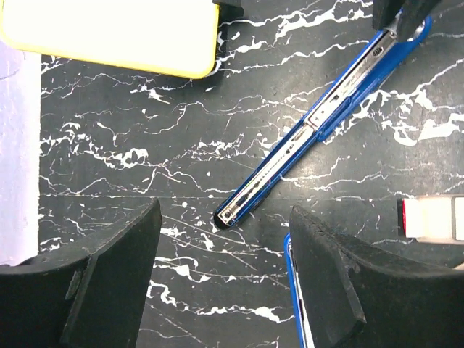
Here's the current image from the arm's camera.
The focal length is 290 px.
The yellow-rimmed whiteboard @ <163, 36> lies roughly 23.5 cm from the fingertips.
